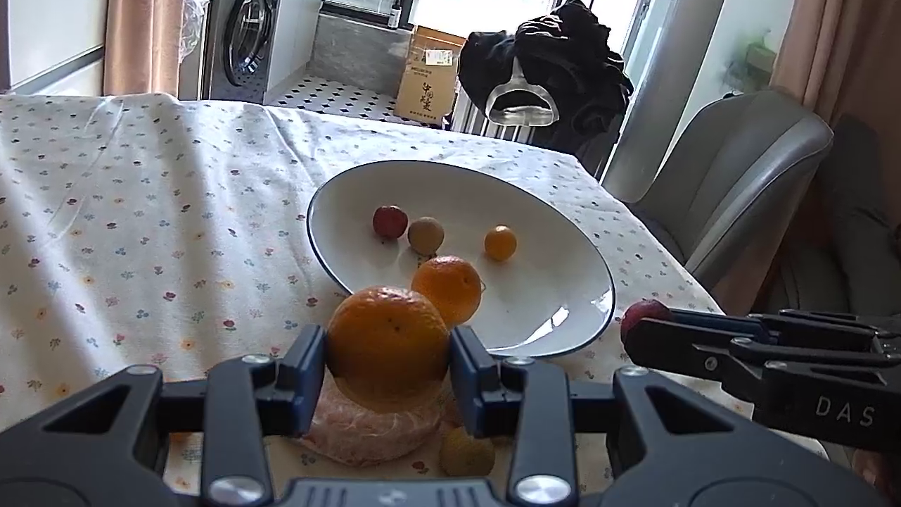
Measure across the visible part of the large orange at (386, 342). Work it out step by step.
Physical size ≈ 3.5 cm
Edges: (384, 412), (389, 287)
Size in the image = √((389 − 384)² + (412 − 287)²) = 125 px
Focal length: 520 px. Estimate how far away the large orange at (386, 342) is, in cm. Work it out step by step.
Depth = focal length × physical size ÷ size in the image = 520 × 3.5 ÷ 125 = 14.6 cm
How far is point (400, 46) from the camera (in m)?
2.75
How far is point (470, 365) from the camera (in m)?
0.11
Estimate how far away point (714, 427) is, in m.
0.07
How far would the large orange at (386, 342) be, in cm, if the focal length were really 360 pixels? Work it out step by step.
Depth = focal length × physical size ÷ size in the image = 360 × 3.5 ÷ 125 = 10.1 cm
